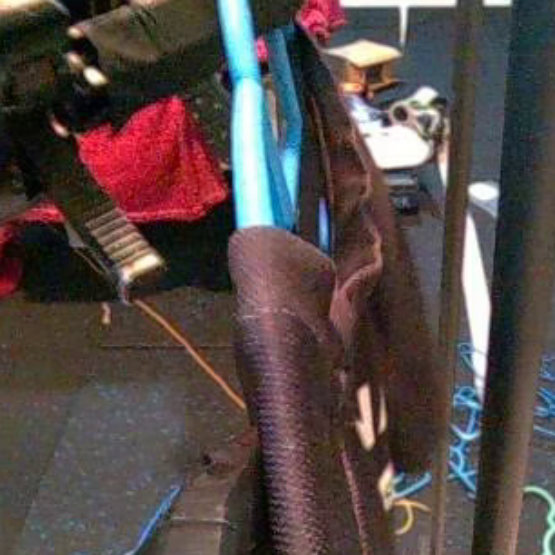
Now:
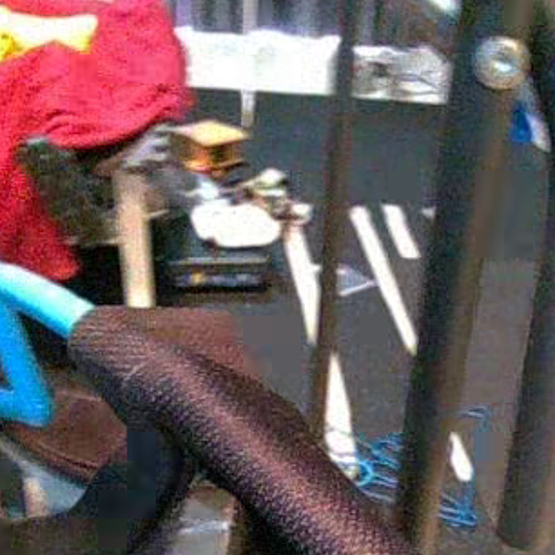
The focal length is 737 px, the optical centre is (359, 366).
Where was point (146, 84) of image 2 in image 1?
hidden
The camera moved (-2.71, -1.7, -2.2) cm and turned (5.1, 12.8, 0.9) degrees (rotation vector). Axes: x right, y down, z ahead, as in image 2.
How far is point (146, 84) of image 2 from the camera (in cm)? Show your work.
In image 1: hidden, so can't triangulate
Depth by eye: about 122.4 cm
